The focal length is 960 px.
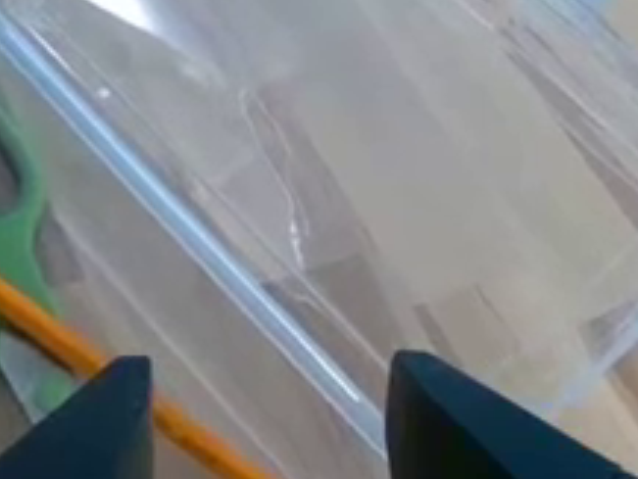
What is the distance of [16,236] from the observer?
25.7cm

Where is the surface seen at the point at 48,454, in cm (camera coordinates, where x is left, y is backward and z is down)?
(2.2, -7.6, 1.8)

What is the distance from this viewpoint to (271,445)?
257 millimetres

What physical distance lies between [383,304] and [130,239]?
78mm

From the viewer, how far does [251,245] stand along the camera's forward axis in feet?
0.949

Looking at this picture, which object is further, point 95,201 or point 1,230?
point 95,201

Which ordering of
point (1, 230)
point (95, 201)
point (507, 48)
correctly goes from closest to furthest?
point (1, 230) → point (95, 201) → point (507, 48)

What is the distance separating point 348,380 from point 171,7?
0.147 metres

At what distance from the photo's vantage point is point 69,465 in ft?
0.244

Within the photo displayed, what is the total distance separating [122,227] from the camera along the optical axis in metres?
0.278

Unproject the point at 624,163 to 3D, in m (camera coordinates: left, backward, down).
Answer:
(-0.104, -0.351, -0.027)

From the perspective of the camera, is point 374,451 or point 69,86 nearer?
point 374,451

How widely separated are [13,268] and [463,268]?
0.138 meters

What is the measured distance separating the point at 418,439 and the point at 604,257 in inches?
9.74

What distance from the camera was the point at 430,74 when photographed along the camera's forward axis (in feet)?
1.145

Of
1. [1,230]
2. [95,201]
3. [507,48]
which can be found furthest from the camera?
[507,48]

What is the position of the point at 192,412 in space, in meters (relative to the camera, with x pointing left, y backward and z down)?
(0.035, -0.254, 0.047)

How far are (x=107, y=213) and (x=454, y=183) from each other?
0.382 feet

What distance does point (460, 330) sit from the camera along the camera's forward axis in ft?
0.966

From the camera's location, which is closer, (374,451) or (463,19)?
(374,451)

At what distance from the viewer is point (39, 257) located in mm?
264

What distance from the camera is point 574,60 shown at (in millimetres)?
373

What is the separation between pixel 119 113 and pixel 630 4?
0.712ft
